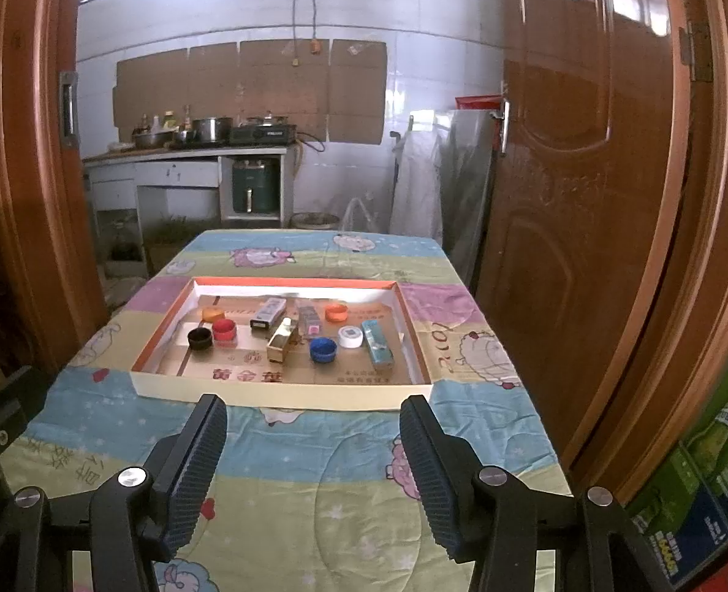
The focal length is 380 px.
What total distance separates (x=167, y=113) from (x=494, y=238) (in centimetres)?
207.2

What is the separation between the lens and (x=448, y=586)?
0.200m

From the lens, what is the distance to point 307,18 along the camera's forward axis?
181.5 cm

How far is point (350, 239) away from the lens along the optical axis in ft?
2.631

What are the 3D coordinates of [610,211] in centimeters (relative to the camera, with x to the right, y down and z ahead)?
(45.5, -15.3, 57.3)

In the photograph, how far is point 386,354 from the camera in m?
0.420

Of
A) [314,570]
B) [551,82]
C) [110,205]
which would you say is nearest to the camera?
[314,570]

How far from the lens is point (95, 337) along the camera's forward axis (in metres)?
0.398

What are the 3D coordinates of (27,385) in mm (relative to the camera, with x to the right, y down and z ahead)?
(-120, 33, 94)

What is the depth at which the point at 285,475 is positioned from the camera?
0.906 feet

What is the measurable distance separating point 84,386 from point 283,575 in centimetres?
29.6

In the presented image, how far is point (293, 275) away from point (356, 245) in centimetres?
20.0

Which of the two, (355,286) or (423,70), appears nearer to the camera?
(355,286)

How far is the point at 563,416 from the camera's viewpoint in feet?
2.246

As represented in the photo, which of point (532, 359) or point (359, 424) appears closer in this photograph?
point (359, 424)

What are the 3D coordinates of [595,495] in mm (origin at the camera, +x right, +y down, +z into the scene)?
(57, 46, 68)

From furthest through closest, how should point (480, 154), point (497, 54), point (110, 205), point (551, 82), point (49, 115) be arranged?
point (497, 54) > point (110, 205) > point (480, 154) > point (551, 82) > point (49, 115)

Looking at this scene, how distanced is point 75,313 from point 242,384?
26.1cm

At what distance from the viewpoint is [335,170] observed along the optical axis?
7.340 ft

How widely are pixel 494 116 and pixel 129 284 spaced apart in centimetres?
150.2

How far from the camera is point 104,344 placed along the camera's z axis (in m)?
0.392

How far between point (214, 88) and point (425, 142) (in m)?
1.406

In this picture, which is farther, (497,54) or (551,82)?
(497,54)
